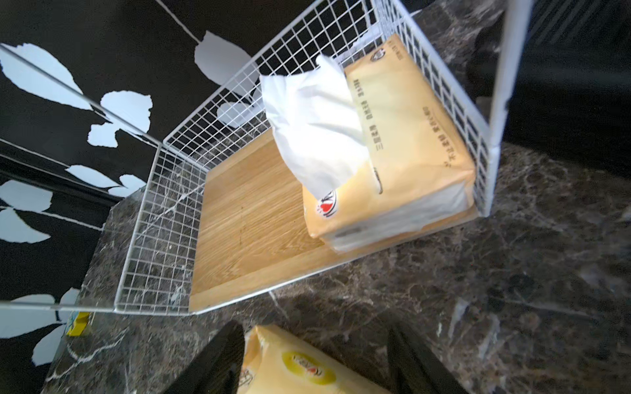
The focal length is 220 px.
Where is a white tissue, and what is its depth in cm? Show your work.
Location: (310, 107)
Edge pixels: (276, 142), (357, 113)
Size in pixels = √((357 - 276)² + (142 - 113)²) = 86 px
Real size ≈ 6.1 cm
Distance from the camera = focal length · real size / size in pixels = 220 · 6.1 / 86 = 15.6 cm
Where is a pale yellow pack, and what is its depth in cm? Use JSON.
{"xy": [421, 166], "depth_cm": 11.1}
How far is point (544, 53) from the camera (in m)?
0.10
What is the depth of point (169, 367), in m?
0.26
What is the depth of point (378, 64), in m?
0.15
